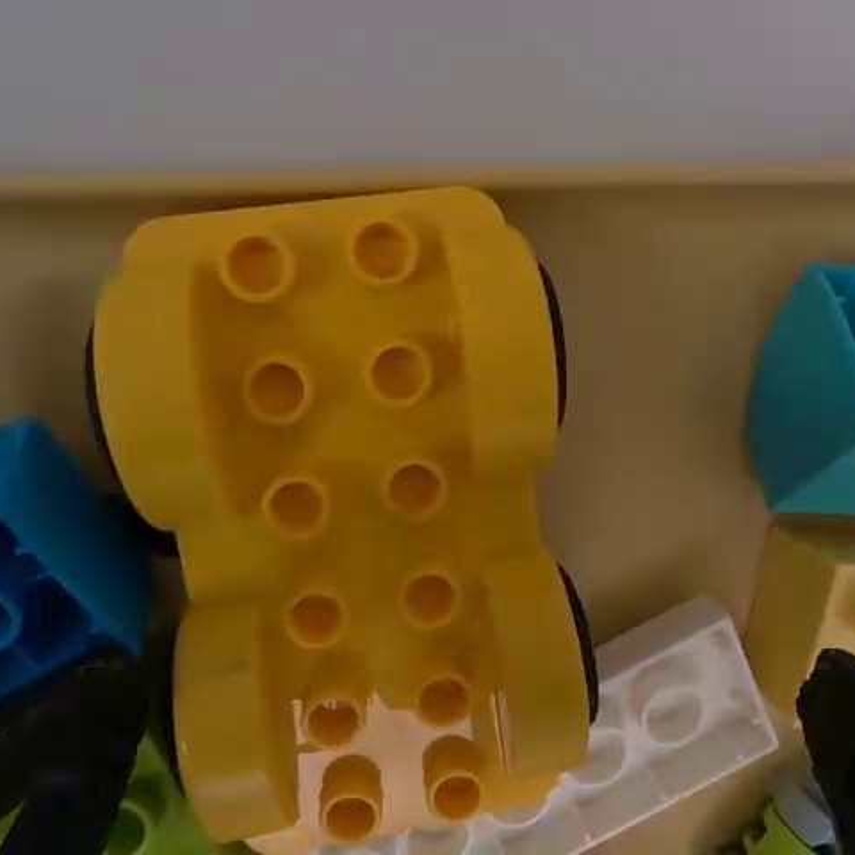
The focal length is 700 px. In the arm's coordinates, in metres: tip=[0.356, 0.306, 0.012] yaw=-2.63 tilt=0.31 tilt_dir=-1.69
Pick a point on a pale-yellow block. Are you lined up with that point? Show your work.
Pale-yellow block: pixel (825, 581)
Where the gripper would land: (466, 678)
Offset right in the image ≈ 0.067 m
Offset up in the image ≈ 0.003 m
Image right, in the arm's axes = (cos(yaw), sin(yaw)) = (cos(-2.63), sin(-2.63)) = (-0.872, -0.490)
Image up, in the arm's axes = (-sin(yaw), cos(yaw)) = (0.490, -0.872)
Move = offset right × image right + offset up × image up = 0.067 × (-0.872, -0.490) + 0.003 × (0.490, -0.872) = (-0.057, -0.035) m
Target = tip + move = (0.356, 0.306) + (-0.057, -0.035) = (0.299, 0.271) m
Length of the move = √((-0.057)² + (-0.035)²) = 0.067 m
Lined up (within 0.02 m)? 0.067 ≥ 0.02, so no
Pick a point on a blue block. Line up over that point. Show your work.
Blue block: pixel (52, 535)
Where the gripper would land: (466, 678)
Offset right in the image ≈ -0.052 m
Offset up in the image ≈ 0.024 m
Image right, in the arm's axes = (cos(yaw), sin(yaw)) = (cos(-2.63), sin(-2.63)) = (-0.872, -0.490)
Image up, in the arm's axes = (-sin(yaw), cos(yaw)) = (0.490, -0.872)
Move = offset right × image right + offset up × image up = -0.052 × (-0.872, -0.490) + 0.024 × (0.490, -0.872) = (0.057, 0.005) m
Target = tip + move = (0.356, 0.306) + (0.057, 0.005) = (0.413, 0.311) m
Length of the move = √(0.057² + 0.005²) = 0.057 m
Lined up to begin with (within 0.02 m)? 0.057 ≥ 0.02, so no
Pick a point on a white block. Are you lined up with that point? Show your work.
White block: pixel (715, 715)
Where the gripper would land: (466, 678)
Offset right in the image ≈ 0.052 m
Offset up in the image ≈ -0.026 m
Image right, in the arm's axes = (cos(yaw), sin(yaw)) = (cos(-2.63), sin(-2.63)) = (-0.872, -0.490)
Image up, in the arm's axes = (-sin(yaw), cos(yaw)) = (0.490, -0.872)
Move = offset right × image right + offset up × image up = 0.052 × (-0.872, -0.490) + (-0.026) × (0.490, -0.872) = (-0.058, -0.003) m
Target = tip + move = (0.356, 0.306) + (-0.058, -0.003) = (0.298, 0.303) m
Length of the move = √((-0.058)² + (-0.003)²) = 0.058 m
Lined up (within 0.02 m)? 0.058 ≥ 0.02, so no
